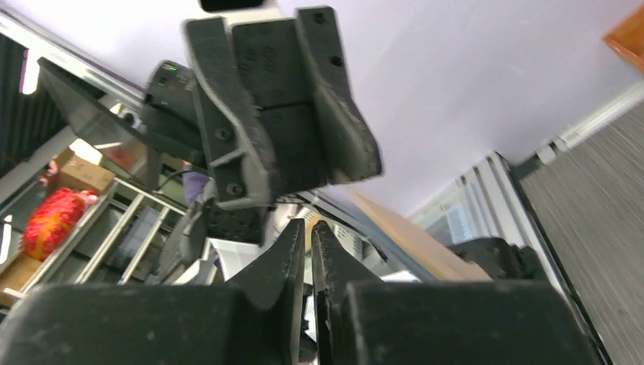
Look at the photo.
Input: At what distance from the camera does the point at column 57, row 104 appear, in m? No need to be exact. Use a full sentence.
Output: From the viewpoint of this photo, the point at column 57, row 104 is 0.60 meters away.
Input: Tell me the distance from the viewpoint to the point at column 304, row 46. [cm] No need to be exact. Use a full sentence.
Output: Along the camera's viewing axis, the point at column 304, row 46 is 19 centimeters out.
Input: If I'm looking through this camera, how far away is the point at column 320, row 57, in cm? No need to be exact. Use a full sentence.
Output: In camera coordinates, the point at column 320, row 57 has a depth of 18 centimeters.
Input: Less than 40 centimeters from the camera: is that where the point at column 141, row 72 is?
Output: No
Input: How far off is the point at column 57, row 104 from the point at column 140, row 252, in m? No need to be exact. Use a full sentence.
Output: The direct distance between the point at column 140, row 252 and the point at column 57, row 104 works out to 3.44 meters.
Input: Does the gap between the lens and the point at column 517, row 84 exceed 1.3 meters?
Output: No
